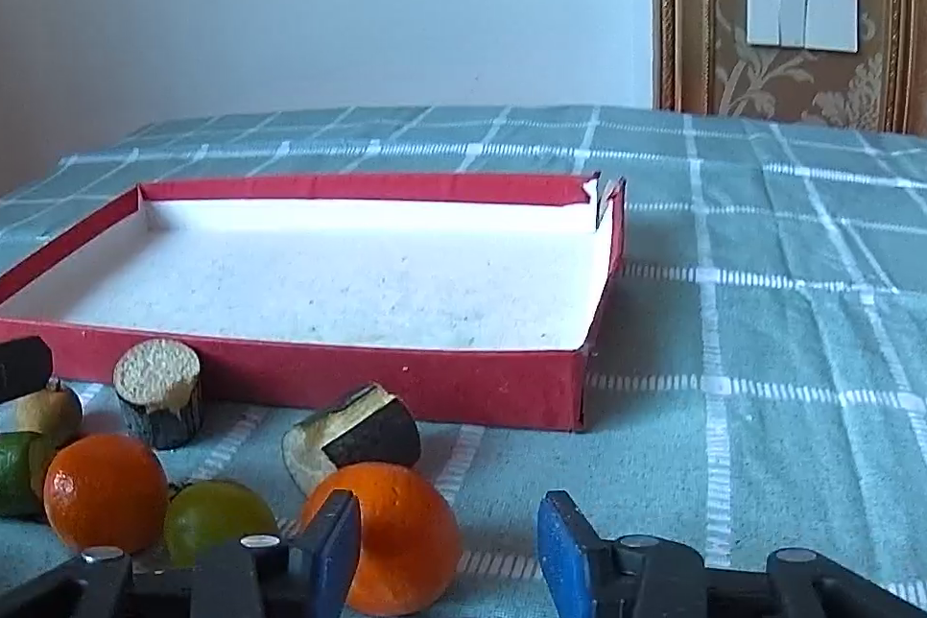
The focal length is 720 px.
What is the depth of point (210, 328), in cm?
34.3
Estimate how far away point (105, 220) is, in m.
0.430
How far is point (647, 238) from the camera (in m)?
0.413
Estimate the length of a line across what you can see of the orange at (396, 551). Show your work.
Physical size ≈ 4.4 cm
Edge pixels: (346, 465), (428, 607)
Size in pixels = √((428 − 346)² + (607 − 465)²) = 164 px
